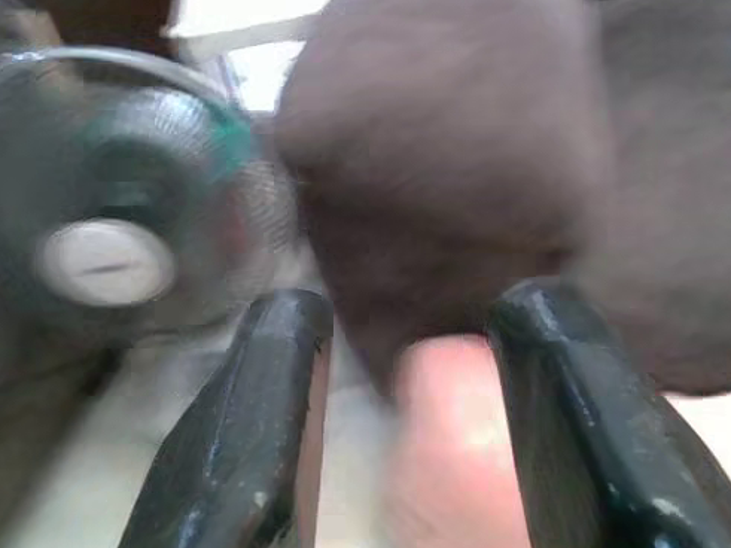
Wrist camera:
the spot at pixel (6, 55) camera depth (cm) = 63.8
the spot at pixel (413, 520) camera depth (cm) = 62.1
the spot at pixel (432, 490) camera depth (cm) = 57.9
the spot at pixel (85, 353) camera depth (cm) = 82.5
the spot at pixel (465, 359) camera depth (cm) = 55.2
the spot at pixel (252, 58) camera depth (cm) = 105.8
